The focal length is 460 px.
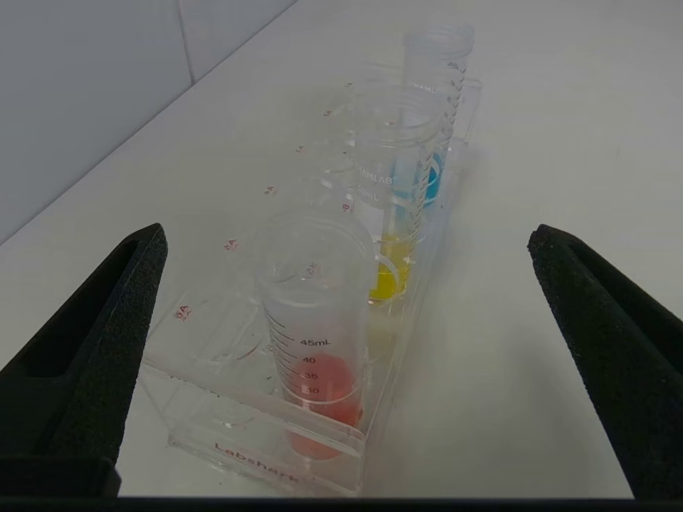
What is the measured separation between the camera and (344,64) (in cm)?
47.2

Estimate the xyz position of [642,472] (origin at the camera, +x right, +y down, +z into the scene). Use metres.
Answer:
(0.052, 0.037, 0.083)

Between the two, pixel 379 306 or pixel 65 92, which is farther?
pixel 65 92

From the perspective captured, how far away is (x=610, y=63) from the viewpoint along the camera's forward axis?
48.2 centimetres

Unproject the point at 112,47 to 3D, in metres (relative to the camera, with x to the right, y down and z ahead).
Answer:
(-0.172, -0.156, 0.329)

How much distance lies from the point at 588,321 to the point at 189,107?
0.391m

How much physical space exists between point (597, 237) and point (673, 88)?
0.250m

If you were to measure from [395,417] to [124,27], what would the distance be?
1.100ft

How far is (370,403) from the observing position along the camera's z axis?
0.221m

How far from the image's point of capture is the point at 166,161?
34.8 cm

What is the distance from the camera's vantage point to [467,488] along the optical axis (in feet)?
0.647

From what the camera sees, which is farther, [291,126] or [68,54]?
[291,126]

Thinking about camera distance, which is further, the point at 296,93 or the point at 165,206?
the point at 296,93

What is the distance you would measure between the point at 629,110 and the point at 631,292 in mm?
399

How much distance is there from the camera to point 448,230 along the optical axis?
30.5 centimetres

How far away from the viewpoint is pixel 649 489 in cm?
8.1

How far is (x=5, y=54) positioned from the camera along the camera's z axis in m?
0.253
